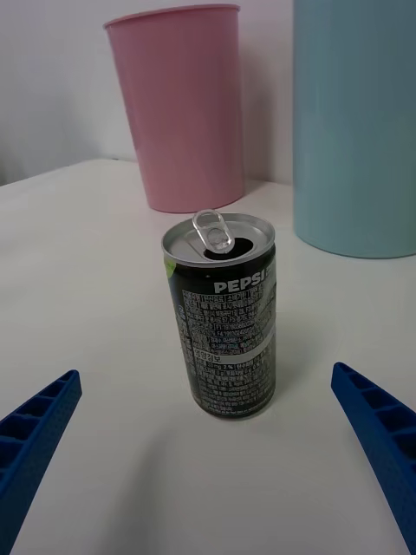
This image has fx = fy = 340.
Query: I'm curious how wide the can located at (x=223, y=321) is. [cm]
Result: It's about 5.0cm across.
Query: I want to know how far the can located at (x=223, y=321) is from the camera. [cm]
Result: 15.1cm from the camera.
